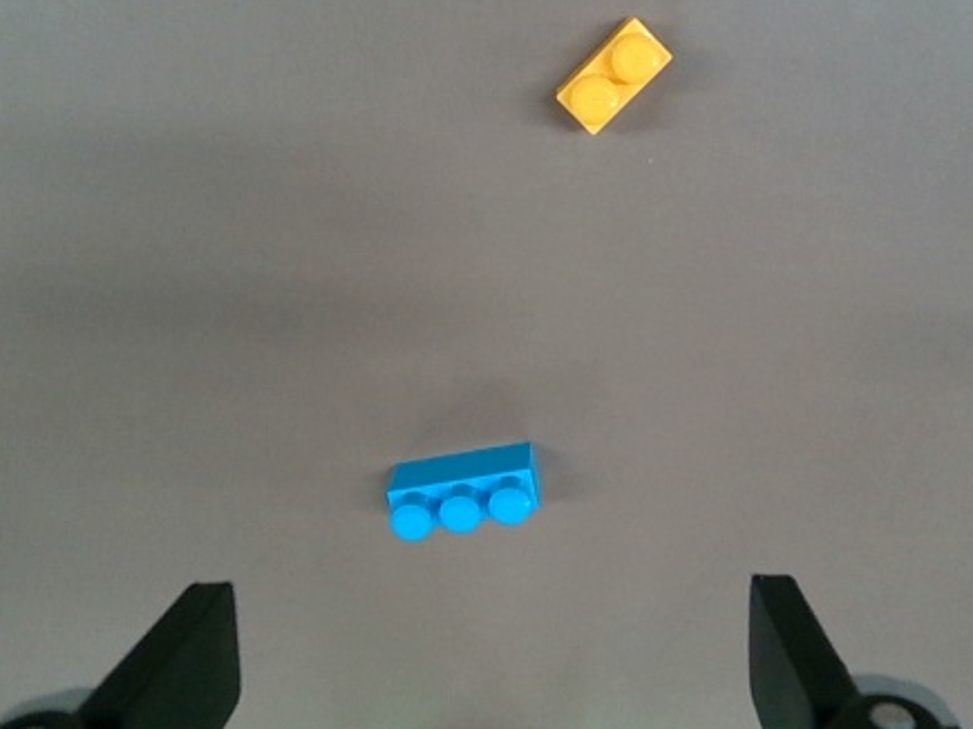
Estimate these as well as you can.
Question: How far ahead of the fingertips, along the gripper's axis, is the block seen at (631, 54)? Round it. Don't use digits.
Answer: thirteen inches

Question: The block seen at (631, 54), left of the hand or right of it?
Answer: right

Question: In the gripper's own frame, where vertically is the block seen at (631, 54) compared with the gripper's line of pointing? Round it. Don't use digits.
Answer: up by six inches

